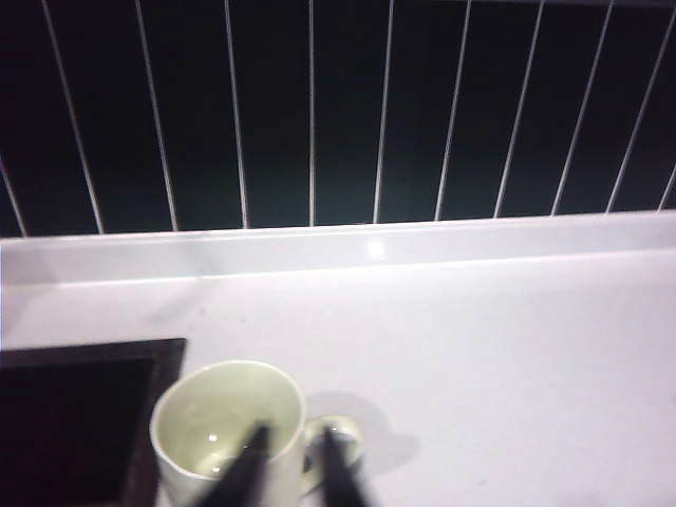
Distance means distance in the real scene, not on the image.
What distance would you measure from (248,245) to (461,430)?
30.3 cm

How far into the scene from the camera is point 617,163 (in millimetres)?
598

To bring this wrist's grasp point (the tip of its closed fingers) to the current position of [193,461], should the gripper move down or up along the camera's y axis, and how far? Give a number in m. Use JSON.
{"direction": "down", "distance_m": 0.108}

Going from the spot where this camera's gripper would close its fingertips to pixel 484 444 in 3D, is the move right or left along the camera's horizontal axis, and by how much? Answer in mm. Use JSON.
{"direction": "right", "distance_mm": 122}

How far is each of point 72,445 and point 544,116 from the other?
0.561 meters

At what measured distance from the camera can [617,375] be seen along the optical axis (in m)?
0.462

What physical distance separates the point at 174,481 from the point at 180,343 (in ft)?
0.724

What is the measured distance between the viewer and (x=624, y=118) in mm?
568

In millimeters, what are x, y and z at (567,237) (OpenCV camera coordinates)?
(290, -19, 626)

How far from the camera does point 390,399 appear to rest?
1.387 feet

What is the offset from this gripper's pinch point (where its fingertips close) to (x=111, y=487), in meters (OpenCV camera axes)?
(-0.156, 0.130, 0.247)

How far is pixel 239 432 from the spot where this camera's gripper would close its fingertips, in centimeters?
28.5

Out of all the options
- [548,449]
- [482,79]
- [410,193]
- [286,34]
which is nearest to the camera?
[548,449]

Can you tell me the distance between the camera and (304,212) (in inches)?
22.08

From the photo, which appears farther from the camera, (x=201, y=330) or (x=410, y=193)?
(x=410, y=193)

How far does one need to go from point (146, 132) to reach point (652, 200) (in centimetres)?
62.6

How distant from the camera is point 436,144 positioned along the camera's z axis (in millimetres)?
544

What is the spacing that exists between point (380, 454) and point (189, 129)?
357 millimetres

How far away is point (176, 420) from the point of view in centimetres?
31.6

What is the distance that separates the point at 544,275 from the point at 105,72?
1.765 ft

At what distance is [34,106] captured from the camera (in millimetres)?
456

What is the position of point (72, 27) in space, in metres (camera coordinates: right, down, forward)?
(-0.242, -0.199, 0.428)

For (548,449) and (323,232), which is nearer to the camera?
(548,449)

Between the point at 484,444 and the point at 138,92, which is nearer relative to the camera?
the point at 484,444

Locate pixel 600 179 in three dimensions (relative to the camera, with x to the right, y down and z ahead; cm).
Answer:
(32.2, -9.2, 60.6)

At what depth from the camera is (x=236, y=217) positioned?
54.9 centimetres

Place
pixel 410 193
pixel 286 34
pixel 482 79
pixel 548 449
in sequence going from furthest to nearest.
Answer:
1. pixel 410 193
2. pixel 482 79
3. pixel 286 34
4. pixel 548 449
